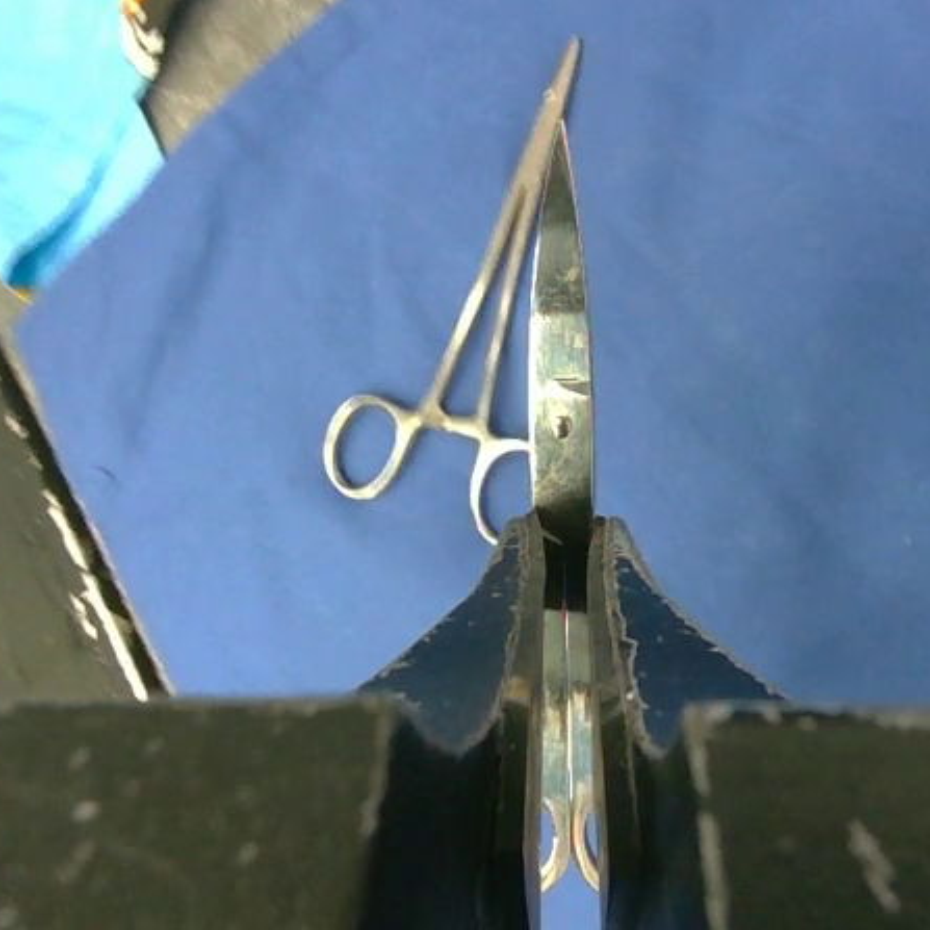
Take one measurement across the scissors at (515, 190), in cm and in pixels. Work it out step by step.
Actual span ≈ 11.5 cm
Edge pixels: (431, 429), (570, 39)
Apparent span = √((570 − 431)² + (429 − 39)²) = 414 px
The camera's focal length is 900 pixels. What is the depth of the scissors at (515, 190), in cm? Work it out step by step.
Depth = focal length × actual span ÷ apparent span = 900 × 11.5 ÷ 414 = 25.0 cm
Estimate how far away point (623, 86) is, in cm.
24.2
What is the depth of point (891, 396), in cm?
21.0
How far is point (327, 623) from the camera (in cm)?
25.2
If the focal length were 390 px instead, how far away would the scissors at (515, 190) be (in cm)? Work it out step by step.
Depth = focal length × actual span ÷ apparent span = 390 × 11.5 ÷ 414 = 10.8 cm
